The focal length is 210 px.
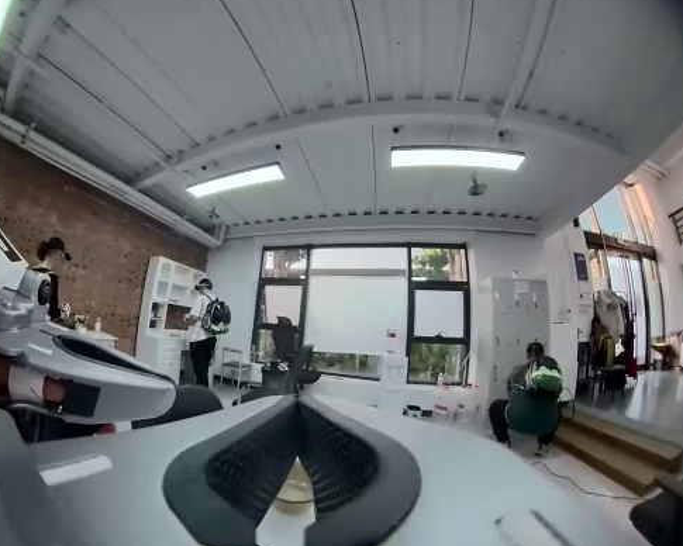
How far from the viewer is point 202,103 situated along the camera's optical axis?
1362 mm

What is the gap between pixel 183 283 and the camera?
2.877 m

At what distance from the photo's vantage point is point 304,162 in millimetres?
2293

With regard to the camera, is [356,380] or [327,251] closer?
[356,380]

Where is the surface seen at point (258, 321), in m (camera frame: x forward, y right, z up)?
(3.584, -1.492, -0.886)

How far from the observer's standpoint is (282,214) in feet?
11.172

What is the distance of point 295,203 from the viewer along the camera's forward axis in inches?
121.76

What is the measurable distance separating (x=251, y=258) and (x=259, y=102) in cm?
275.7

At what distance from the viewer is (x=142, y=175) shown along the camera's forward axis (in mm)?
1940

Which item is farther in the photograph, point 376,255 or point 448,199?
point 376,255

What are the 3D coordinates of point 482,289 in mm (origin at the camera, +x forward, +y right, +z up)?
(2813, 1983, -201)

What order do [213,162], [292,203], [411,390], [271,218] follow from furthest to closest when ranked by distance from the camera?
[271,218] → [292,203] → [411,390] → [213,162]

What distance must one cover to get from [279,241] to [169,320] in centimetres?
236.5

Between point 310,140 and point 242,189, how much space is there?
4.219 feet

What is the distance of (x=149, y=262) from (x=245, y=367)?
2.292m

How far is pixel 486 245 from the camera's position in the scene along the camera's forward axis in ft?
10.347

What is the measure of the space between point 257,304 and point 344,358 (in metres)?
1.800

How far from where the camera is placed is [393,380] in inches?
97.71

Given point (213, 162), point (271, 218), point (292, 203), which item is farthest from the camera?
point (271, 218)

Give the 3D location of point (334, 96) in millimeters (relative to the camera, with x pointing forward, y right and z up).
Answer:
(1512, 2, 1469)

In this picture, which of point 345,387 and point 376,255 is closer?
point 345,387

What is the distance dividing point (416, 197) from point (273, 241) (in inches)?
98.46

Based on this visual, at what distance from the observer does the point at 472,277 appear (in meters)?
3.181
